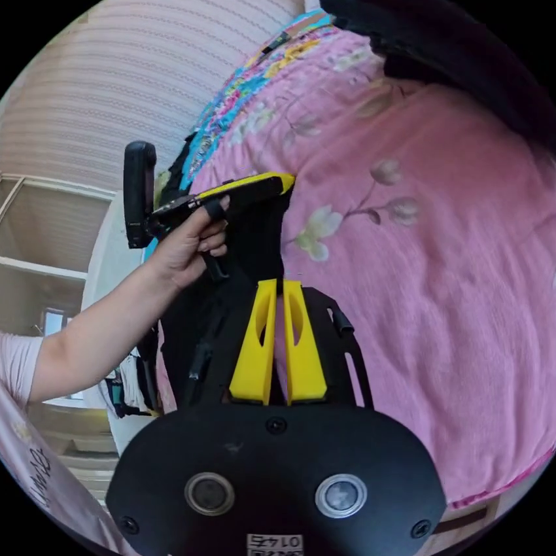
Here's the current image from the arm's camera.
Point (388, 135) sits 133 millimeters from the camera.
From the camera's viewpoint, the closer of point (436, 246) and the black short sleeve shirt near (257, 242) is point (436, 246).
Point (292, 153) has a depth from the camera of 229 millimeters.
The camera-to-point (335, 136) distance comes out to 181 millimeters.
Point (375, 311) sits 128 millimeters from the camera.
